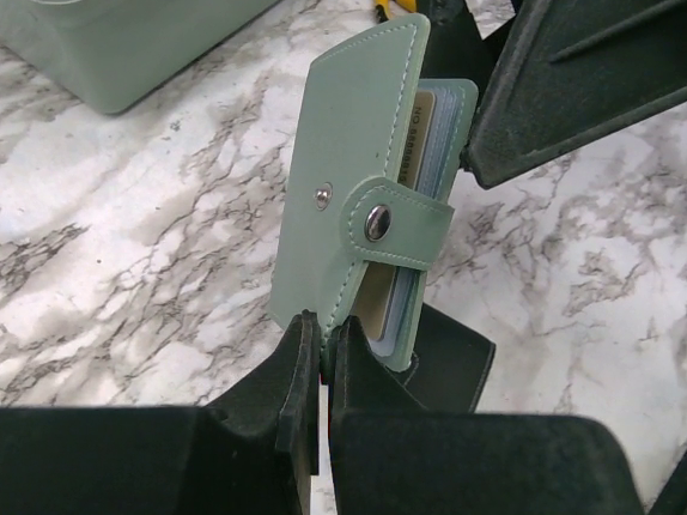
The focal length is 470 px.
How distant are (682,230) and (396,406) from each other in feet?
1.402

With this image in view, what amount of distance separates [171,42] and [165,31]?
13 millimetres

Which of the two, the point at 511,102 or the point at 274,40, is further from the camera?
the point at 274,40

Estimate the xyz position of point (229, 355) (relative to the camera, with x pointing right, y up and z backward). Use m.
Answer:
(-0.071, -0.061, -0.291)

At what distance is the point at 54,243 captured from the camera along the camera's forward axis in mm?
308

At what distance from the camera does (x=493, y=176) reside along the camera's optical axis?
0.394ft

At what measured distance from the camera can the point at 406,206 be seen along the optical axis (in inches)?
5.12

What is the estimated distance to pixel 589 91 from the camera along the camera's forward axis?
121 mm

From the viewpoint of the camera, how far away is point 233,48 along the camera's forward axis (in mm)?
413

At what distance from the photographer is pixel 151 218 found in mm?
327

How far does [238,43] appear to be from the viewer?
0.417 meters

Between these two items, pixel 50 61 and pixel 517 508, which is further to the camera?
pixel 50 61

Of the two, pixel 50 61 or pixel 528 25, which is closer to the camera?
pixel 528 25

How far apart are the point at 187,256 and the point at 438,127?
227 millimetres

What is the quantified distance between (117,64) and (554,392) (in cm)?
37.0

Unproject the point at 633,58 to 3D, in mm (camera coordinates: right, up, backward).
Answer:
(76, 52, -121)

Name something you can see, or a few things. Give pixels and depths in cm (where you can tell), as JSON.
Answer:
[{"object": "tan credit card", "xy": [420, 128], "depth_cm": 14.0}, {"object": "sage green card holder", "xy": [347, 179]}]

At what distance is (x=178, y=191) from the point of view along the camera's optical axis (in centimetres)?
34.0
